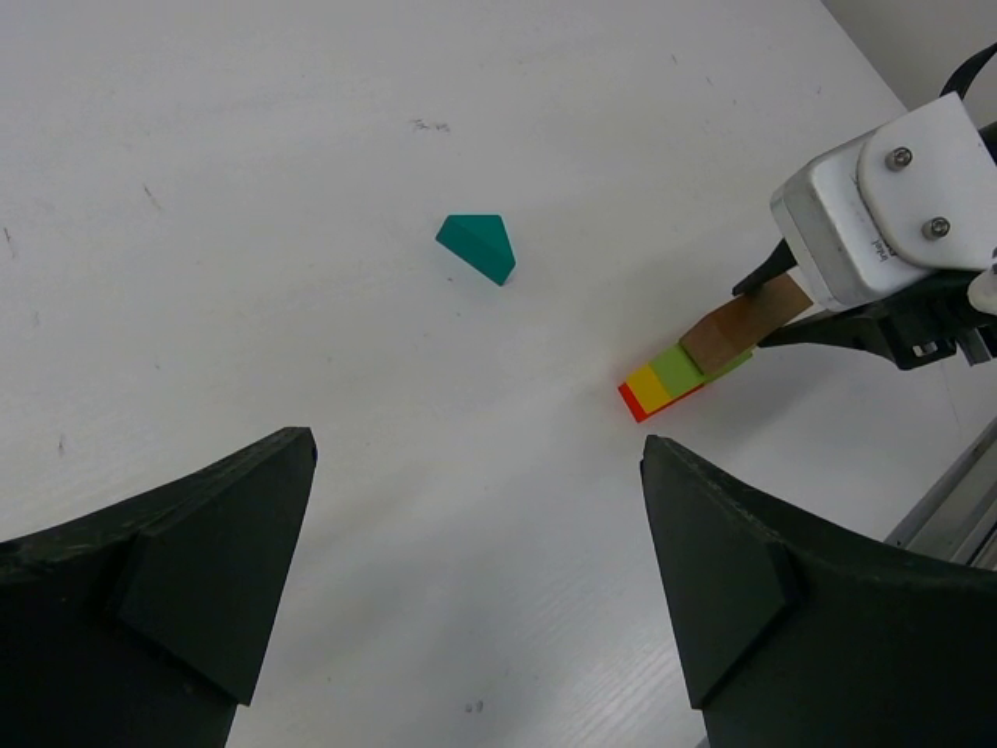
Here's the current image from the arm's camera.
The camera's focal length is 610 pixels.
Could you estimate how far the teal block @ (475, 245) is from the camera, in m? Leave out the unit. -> 0.351
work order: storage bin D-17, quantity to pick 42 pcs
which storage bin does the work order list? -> the work order lists storage bin D-17.
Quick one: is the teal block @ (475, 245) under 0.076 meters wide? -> Yes
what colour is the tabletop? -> white or pale grey
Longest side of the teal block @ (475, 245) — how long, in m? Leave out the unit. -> 0.046
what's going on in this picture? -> a robot gripper is holding a brown block at a stack of colourful blocks on a scuffed white table, with a teal block lying nearby and two dark gripper fingers in the foreground.
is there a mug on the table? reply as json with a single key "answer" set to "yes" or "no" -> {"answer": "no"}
